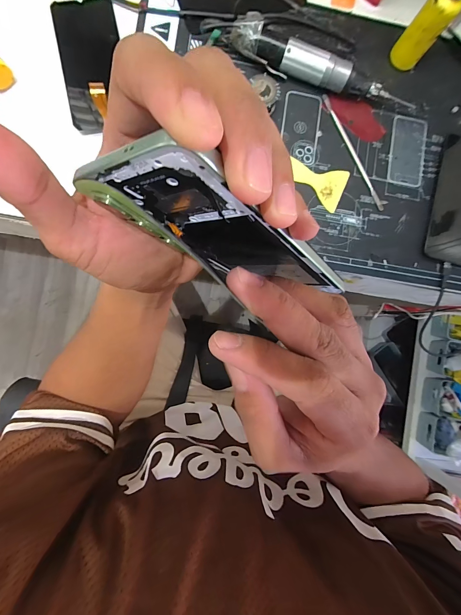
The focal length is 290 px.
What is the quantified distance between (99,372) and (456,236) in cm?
64.3

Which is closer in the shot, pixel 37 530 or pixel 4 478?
pixel 37 530

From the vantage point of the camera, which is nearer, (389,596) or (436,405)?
(389,596)

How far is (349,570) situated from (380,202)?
369 millimetres

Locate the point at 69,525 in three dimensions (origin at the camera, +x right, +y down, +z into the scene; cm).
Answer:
(-9.7, 13.1, 17.5)

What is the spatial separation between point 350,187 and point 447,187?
1.218 feet

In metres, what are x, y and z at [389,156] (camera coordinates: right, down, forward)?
(0.204, -0.194, 0.374)

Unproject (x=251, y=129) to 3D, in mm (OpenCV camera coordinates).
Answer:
(7, -56, 91)

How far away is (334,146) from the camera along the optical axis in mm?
367

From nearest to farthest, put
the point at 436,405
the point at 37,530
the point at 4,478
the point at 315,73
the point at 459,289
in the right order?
the point at 37,530
the point at 4,478
the point at 315,73
the point at 459,289
the point at 436,405

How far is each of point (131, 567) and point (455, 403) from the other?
941 mm

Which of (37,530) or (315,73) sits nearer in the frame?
(37,530)

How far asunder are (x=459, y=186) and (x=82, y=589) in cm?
74.2

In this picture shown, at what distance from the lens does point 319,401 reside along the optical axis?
0.130 metres

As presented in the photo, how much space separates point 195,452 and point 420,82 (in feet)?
1.681

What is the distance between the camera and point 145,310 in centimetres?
22.5

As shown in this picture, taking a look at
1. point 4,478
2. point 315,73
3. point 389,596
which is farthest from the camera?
point 315,73

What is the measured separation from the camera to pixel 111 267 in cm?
15.4

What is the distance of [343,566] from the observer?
0.642 feet

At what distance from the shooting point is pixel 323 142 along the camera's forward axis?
1.195 feet

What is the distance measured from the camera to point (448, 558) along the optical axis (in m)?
0.245

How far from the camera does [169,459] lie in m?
0.233

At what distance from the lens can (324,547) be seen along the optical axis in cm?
20.8
